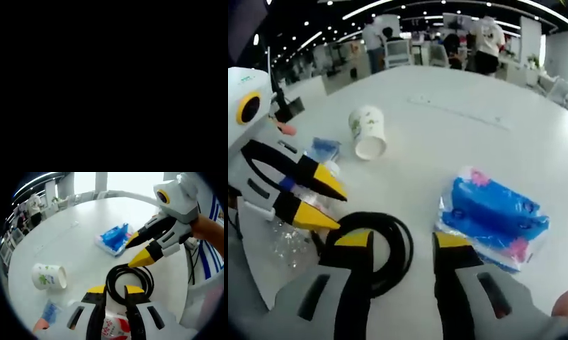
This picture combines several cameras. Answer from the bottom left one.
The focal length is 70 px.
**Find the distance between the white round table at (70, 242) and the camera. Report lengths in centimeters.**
25.1 centimeters.

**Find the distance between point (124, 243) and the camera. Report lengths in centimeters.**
24.5 centimeters.

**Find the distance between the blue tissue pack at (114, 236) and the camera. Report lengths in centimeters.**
22.3 centimeters.

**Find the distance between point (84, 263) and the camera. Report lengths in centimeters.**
19.6 centimeters.

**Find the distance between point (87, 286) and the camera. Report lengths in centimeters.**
15.6 centimeters.

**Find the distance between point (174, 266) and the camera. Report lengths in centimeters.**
20.6 centimeters.

